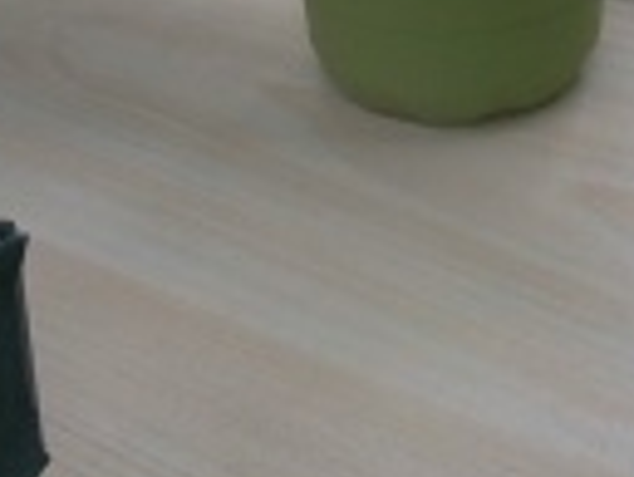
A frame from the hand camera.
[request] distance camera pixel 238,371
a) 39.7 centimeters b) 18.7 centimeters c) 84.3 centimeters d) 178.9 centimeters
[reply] b
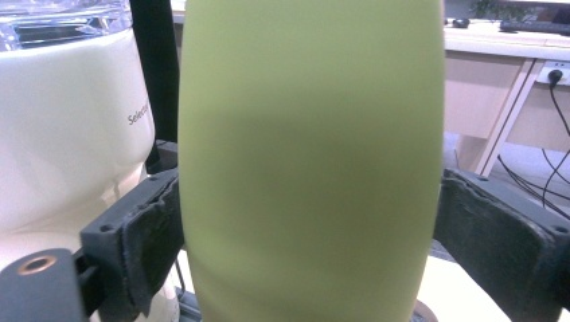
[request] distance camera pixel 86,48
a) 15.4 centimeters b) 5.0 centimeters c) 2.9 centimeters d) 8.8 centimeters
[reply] d
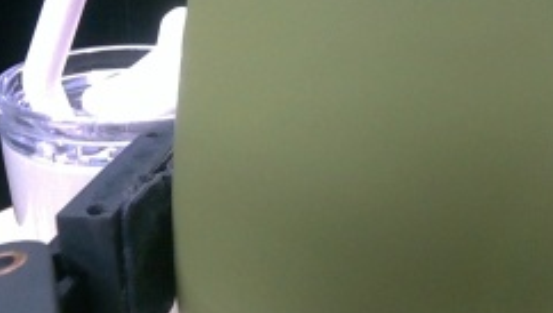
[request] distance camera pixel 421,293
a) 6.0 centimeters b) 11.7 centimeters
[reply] a
